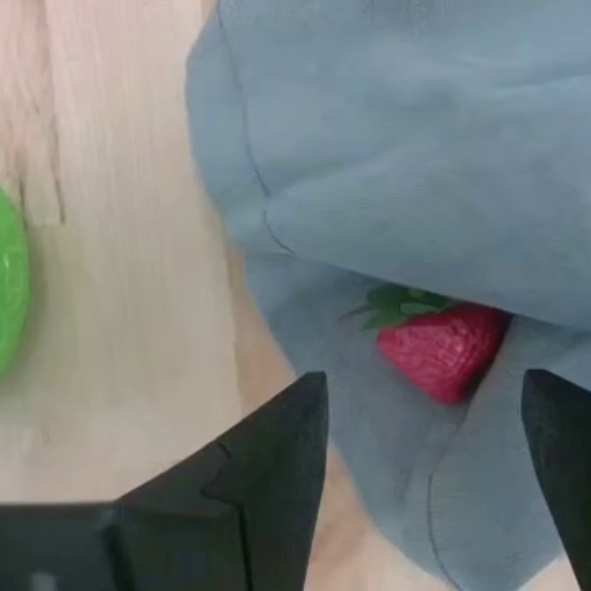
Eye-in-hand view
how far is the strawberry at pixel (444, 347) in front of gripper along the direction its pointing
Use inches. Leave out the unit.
0.7
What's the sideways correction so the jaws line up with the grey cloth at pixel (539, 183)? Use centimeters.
2.0 right
